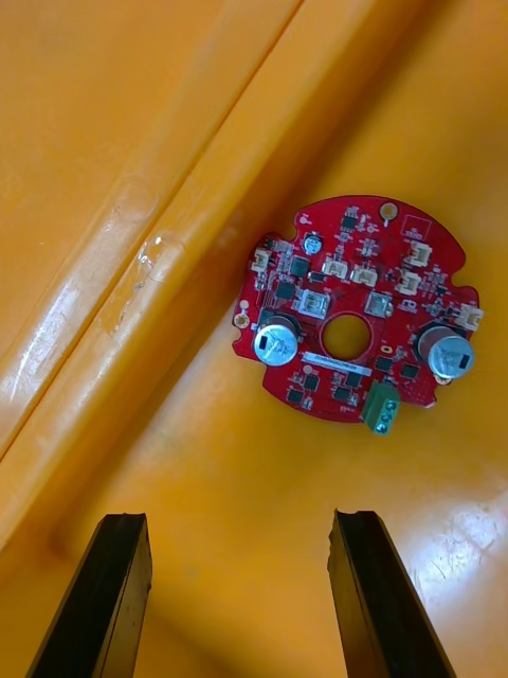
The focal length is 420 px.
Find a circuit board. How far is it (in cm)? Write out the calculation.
Pixel: (399, 271)
Edge pixels: (306, 411), (406, 203)
Apparent span = sqrt((406 - 306)^2 + (411 - 203)^2) = 231 px
Actual span: about 9.0 cm
Depth = focal length * actual span / apparent span = 420 * 9.0 / 231 = 16.4 cm
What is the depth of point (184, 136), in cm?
10.6
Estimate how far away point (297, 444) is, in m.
0.180
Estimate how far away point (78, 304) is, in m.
0.114
